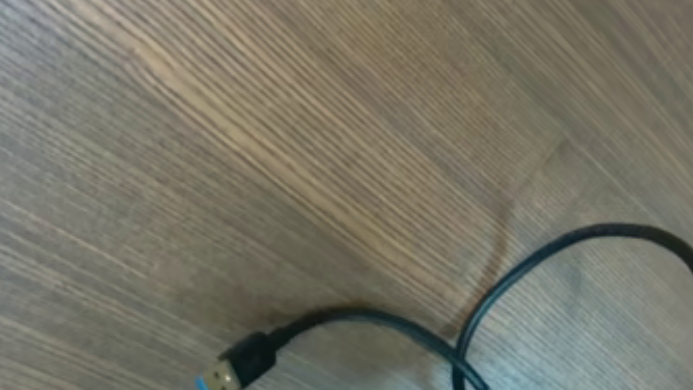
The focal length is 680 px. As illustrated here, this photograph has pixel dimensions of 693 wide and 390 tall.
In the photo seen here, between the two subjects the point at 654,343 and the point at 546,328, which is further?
the point at 654,343

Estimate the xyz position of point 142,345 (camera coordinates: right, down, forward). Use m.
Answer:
(-0.077, 0.057, 0.255)

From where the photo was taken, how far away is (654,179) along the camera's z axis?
1.106ft

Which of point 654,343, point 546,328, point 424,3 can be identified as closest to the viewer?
point 424,3

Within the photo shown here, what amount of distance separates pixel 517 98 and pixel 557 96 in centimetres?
2.2

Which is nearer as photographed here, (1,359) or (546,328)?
(1,359)

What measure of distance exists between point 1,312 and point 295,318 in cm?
10.7

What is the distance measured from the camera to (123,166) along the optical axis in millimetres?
242

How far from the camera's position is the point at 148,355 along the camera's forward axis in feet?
0.84

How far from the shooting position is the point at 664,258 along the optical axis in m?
0.35

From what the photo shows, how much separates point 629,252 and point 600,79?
9.2 centimetres

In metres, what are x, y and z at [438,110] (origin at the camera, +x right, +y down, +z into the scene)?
(0.039, -0.035, 0.285)

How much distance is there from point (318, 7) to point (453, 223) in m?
0.11

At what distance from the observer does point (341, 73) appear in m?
0.27

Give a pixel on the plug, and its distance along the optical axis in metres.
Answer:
(235,370), 0.260 metres

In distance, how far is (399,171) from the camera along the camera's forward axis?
0.928 ft

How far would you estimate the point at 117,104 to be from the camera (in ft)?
0.78

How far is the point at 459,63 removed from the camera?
285 millimetres
